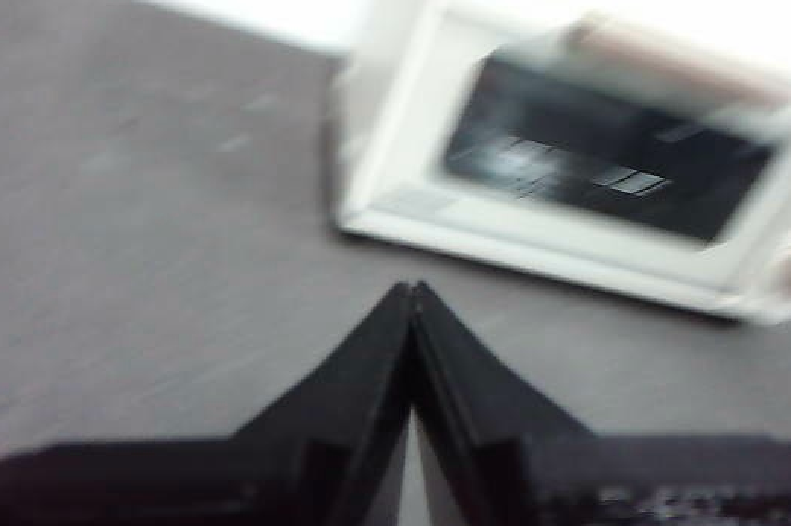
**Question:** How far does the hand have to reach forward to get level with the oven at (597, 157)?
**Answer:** 0.307 m

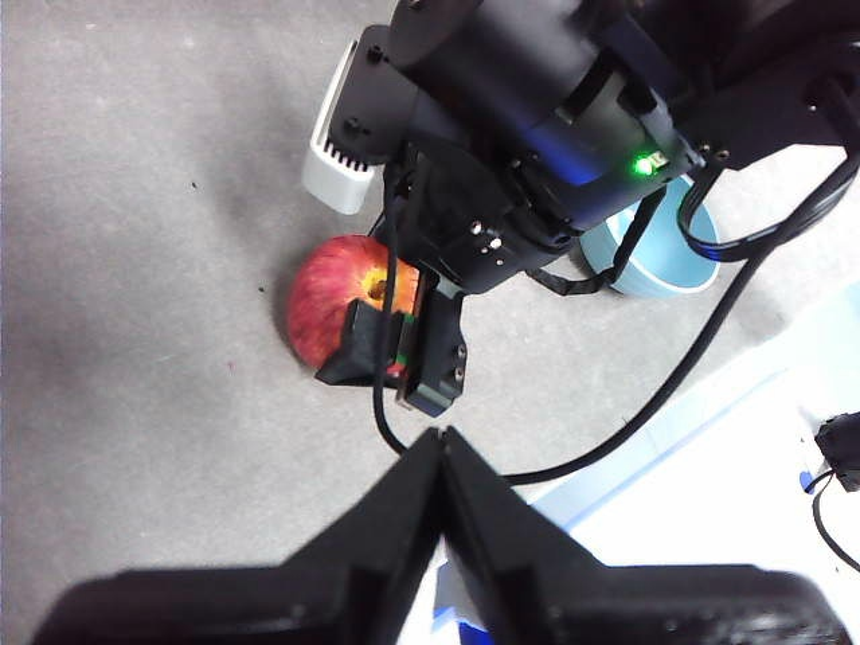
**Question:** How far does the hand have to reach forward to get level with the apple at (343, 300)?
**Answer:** 0.201 m

